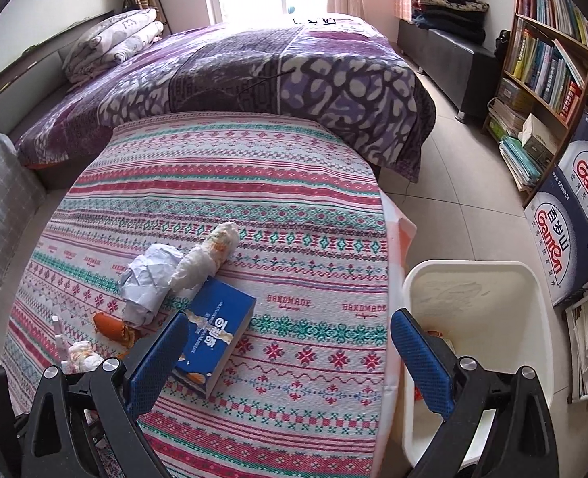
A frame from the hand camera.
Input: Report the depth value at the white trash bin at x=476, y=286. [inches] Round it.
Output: 11 inches
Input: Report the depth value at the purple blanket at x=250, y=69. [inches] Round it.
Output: 16 inches
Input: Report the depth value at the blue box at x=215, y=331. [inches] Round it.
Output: 8 inches
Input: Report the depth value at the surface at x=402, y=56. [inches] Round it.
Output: 61 inches
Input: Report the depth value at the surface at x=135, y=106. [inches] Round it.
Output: 19 inches
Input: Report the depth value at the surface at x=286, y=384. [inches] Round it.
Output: 7 inches
